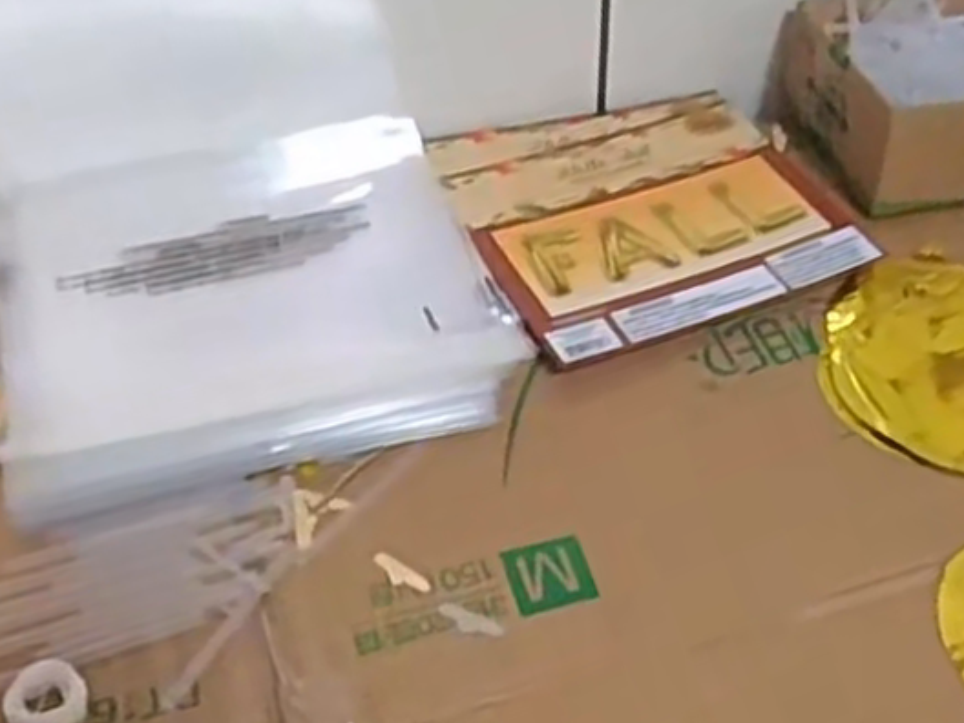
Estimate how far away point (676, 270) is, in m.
0.64
